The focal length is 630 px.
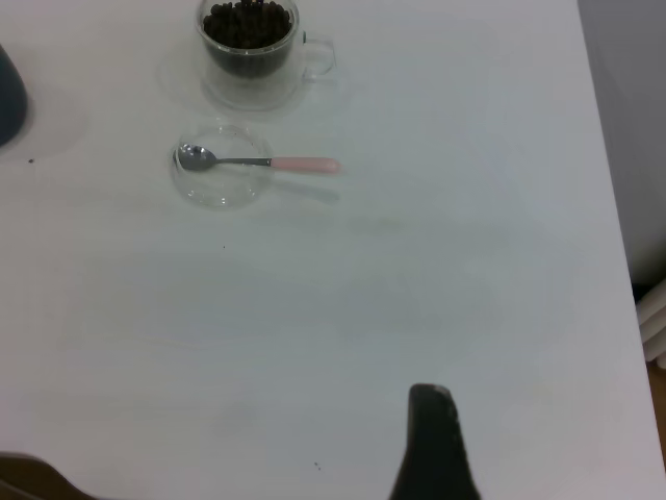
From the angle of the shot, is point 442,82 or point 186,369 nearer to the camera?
point 186,369

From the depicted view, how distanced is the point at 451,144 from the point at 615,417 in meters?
0.27

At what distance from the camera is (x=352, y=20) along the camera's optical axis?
64.3 cm

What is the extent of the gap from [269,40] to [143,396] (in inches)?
12.60

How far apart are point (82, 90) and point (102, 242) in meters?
0.16

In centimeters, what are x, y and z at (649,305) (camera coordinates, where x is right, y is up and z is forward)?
(61.3, -9.5, 121.6)

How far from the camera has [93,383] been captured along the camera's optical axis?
0.45 m

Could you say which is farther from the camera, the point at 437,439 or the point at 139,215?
the point at 139,215

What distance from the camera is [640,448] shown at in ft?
1.51

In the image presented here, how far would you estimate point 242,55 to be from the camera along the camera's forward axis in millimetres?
534

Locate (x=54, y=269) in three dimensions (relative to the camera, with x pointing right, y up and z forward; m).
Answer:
(-0.210, -0.011, 0.492)

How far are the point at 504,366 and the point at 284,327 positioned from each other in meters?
0.17

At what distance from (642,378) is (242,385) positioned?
0.30m

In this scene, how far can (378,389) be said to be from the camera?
0.47 meters

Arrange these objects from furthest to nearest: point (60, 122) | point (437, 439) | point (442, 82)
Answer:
point (442, 82) → point (60, 122) → point (437, 439)

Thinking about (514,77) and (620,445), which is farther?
(514,77)

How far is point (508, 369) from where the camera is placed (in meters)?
0.48

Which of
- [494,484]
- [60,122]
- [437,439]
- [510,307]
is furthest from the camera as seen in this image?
[60,122]

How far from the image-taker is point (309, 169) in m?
0.55

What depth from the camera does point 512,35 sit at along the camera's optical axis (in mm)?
649

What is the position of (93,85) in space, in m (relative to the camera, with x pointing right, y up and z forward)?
(-0.212, 0.153, 0.577)

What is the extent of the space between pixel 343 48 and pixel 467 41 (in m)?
0.13

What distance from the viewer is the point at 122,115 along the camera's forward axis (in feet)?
1.85
